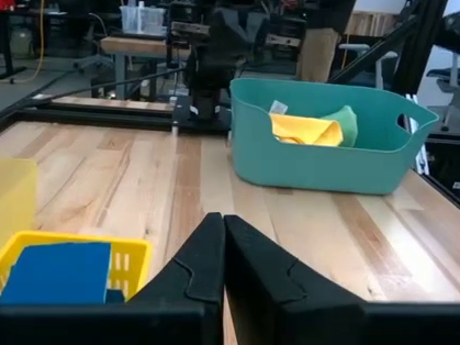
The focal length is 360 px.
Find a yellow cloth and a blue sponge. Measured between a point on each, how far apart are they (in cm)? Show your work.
Yellow cloth: at (296, 130), depth ≈ 53.9 cm
Blue sponge: at (57, 277), depth ≈ 23.6 cm
Gap across the image ≈ 27.9 cm
Depth gap = 53.9 - 23.6 = 30.3 cm
Straight-line distance = sqrt(gap across the image^2 + depth gap^2) = sqrt(27.9^2 + 30.3^2) = 41.2 cm
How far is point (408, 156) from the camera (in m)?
0.475
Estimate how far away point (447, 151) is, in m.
0.685
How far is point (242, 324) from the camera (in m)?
0.080
